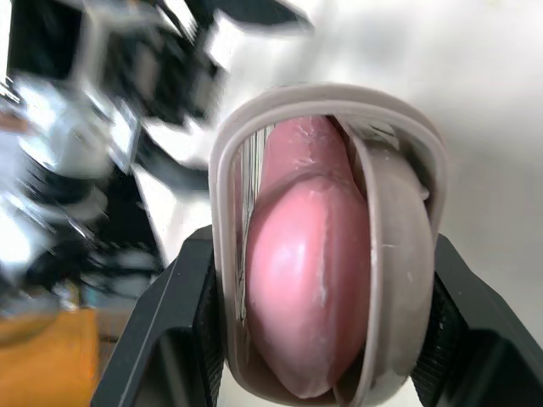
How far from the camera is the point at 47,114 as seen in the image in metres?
0.193

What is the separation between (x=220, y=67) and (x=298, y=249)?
0.176m

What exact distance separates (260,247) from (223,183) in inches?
0.54

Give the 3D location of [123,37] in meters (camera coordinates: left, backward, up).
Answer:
(0.075, -0.163, 0.083)

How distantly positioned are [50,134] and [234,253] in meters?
0.199

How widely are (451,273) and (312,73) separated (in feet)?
0.591

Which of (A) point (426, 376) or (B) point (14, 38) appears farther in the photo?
(B) point (14, 38)

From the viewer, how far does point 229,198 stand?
0.063 metres

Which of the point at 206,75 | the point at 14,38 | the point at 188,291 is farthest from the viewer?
the point at 206,75

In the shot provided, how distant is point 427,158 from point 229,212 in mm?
39

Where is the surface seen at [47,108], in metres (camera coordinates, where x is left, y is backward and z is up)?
(0.130, -0.189, 0.055)

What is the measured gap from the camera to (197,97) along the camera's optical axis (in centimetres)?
19.3

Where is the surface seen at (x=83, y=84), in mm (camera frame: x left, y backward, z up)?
(98, -168, 61)

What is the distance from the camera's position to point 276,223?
6.0 cm

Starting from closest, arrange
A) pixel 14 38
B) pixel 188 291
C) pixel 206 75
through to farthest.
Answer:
pixel 188 291
pixel 14 38
pixel 206 75

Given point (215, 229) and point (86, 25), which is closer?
point (215, 229)

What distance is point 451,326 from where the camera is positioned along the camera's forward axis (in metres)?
0.059

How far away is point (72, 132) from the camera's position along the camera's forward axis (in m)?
0.204

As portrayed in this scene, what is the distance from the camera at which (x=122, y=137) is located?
0.204 metres

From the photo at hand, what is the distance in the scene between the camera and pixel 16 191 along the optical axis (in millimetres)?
236

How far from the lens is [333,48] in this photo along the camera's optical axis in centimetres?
20.4

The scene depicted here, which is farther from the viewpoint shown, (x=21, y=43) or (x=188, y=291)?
(x=21, y=43)
